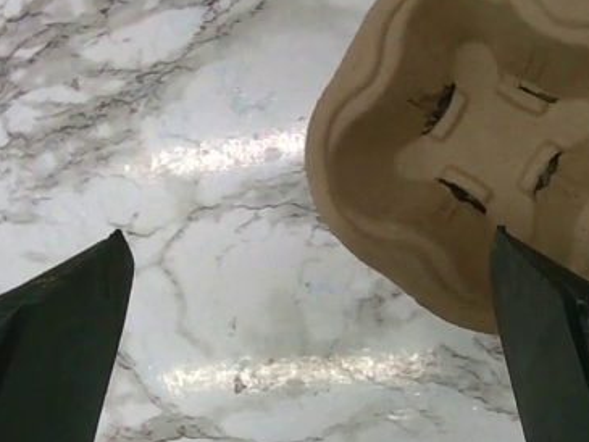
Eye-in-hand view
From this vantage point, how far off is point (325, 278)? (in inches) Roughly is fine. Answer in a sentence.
Point (325, 278) lies at roughly 12 in from the camera.
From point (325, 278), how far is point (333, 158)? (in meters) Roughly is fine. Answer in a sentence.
The 3D distance between point (325, 278) and point (333, 158) comes to 0.11 m.
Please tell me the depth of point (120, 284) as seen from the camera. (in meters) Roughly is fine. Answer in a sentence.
The distance from the camera to point (120, 284) is 0.15 m.
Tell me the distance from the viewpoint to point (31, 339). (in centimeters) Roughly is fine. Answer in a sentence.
In camera coordinates, point (31, 339) has a depth of 10 cm.
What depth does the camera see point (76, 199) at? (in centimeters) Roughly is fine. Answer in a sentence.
Point (76, 199) is at a depth of 36 cm.
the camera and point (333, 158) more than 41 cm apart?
no
